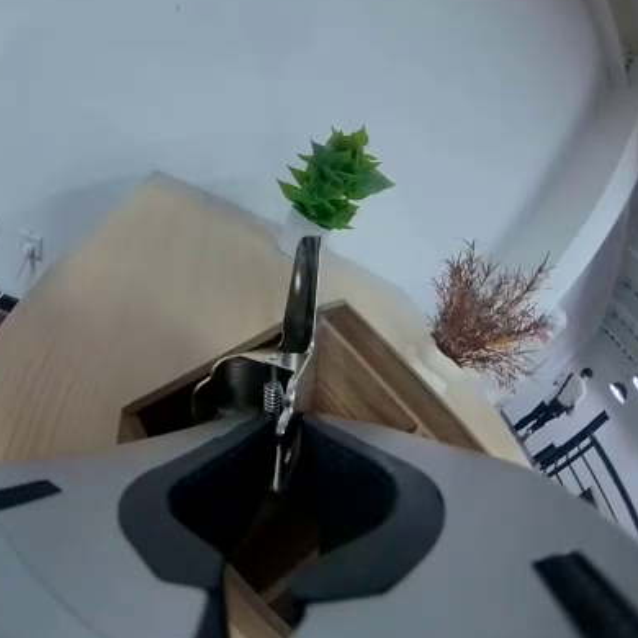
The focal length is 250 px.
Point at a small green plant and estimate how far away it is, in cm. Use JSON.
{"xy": [341, 174], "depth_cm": 43.9}
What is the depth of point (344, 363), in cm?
13.8
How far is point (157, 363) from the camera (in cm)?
19.1
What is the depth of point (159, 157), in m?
0.563
